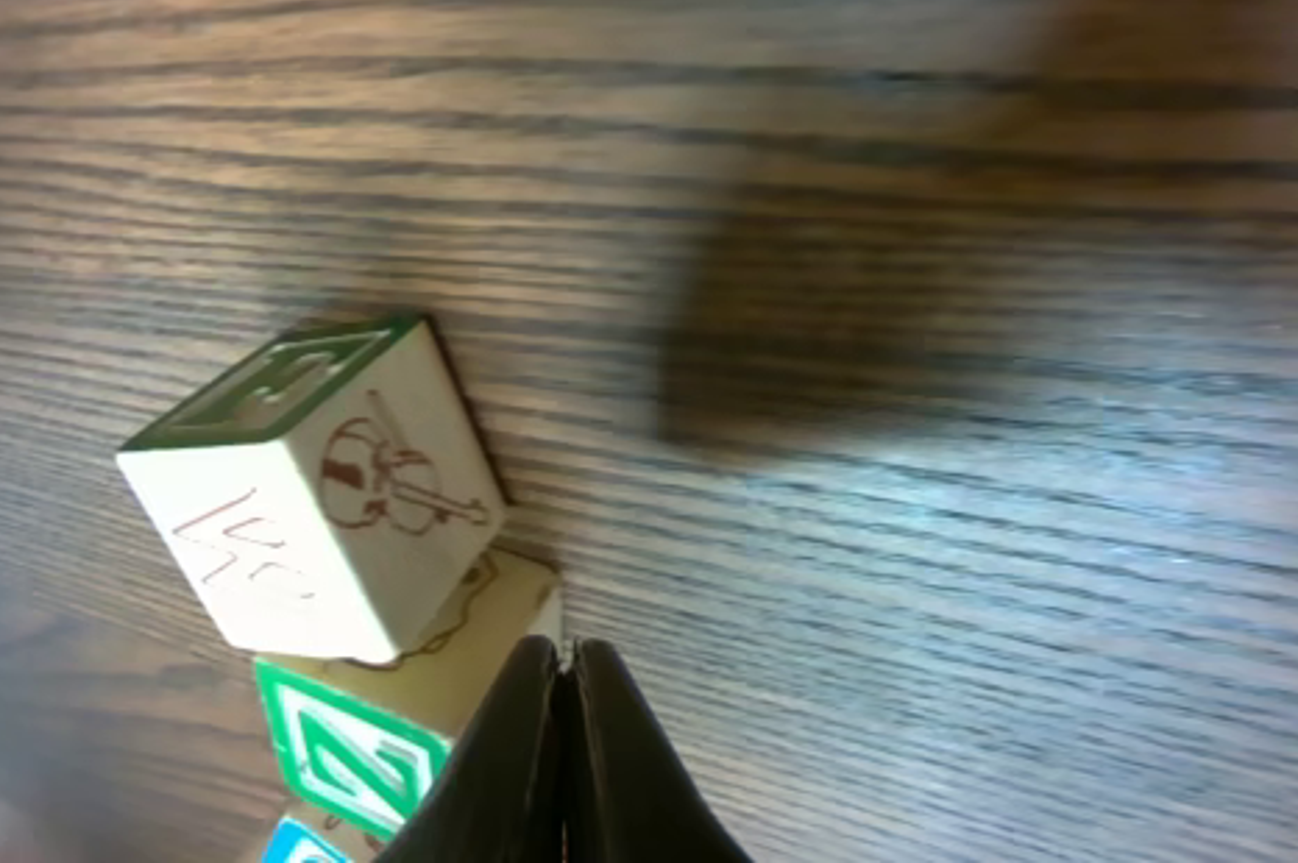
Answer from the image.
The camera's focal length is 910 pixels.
Q: How wide is the lettered block at pixel (310, 477), for grasping purposes? Give it in millimeters.
A: 39
Q: depth from camera for the lettered block at pixel (310, 477)
Give it in millimeters.
A: 94
